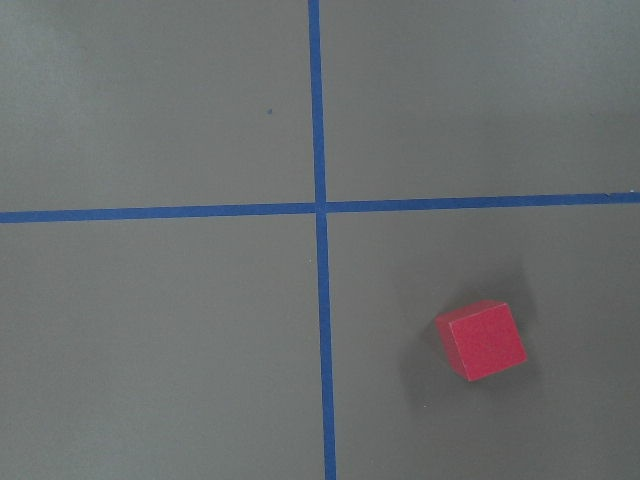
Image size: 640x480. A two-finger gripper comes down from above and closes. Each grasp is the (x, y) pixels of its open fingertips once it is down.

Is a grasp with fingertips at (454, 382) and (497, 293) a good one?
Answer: Yes

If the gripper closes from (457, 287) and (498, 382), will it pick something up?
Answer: Yes

